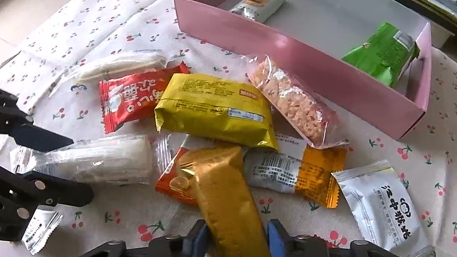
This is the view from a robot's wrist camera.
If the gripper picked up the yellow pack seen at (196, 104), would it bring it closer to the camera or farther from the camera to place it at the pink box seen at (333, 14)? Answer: farther
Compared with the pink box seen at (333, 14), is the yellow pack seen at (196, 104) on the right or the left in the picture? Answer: left
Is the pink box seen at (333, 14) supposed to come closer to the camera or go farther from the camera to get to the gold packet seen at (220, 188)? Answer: closer
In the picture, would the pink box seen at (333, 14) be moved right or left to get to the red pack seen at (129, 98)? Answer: left
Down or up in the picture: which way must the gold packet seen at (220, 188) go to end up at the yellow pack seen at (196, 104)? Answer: up
